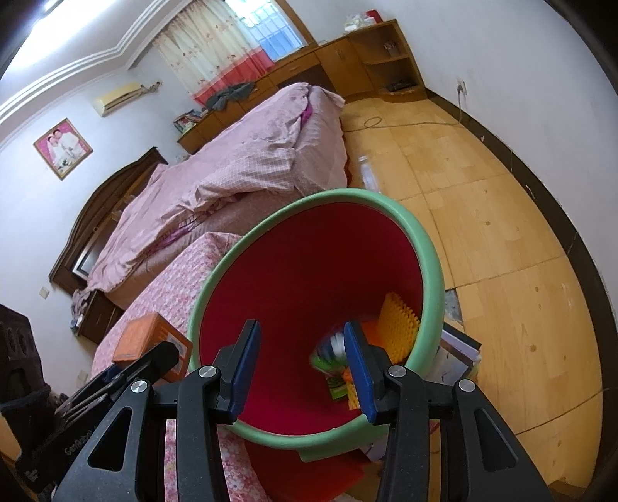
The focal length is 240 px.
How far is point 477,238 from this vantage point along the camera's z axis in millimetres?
706

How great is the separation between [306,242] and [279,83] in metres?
2.875

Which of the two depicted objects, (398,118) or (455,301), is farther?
(398,118)

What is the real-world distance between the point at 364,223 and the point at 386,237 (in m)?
0.028

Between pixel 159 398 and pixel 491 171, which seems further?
pixel 491 171

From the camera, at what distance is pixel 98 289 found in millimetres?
1369

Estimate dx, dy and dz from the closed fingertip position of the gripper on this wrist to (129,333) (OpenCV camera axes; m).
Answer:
(-0.138, 0.017, 0.016)

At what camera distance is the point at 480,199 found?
78.3 cm

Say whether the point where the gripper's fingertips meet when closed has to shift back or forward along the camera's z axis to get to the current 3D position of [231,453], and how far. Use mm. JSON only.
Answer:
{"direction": "forward", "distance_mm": 22}

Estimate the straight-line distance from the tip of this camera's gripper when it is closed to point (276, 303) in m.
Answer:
0.198

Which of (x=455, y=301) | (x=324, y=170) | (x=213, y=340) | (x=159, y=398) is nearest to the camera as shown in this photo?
(x=159, y=398)

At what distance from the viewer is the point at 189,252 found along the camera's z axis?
0.423 m

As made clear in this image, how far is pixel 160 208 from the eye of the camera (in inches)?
51.65

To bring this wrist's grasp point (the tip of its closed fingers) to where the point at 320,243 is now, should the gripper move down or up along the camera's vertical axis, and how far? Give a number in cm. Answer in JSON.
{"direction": "up", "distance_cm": 6.3}

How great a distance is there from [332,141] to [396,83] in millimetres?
1474

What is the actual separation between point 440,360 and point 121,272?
1639 millimetres

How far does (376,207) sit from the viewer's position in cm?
20.1

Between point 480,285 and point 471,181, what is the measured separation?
55.4 centimetres

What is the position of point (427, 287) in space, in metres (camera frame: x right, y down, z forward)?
(0.079, 0.015, 0.137)

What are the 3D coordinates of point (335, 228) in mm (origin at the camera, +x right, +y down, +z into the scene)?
(36, -40, 266)

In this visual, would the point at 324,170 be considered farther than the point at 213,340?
Yes

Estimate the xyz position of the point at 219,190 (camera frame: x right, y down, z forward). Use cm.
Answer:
(-26.1, -22.9, 68.5)

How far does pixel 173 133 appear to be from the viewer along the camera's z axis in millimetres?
2791

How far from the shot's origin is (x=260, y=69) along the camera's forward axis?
7.366 feet

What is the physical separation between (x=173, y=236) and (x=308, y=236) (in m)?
0.830

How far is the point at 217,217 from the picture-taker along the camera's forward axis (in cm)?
76.7

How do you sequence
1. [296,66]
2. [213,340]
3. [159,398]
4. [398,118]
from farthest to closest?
[296,66], [398,118], [213,340], [159,398]
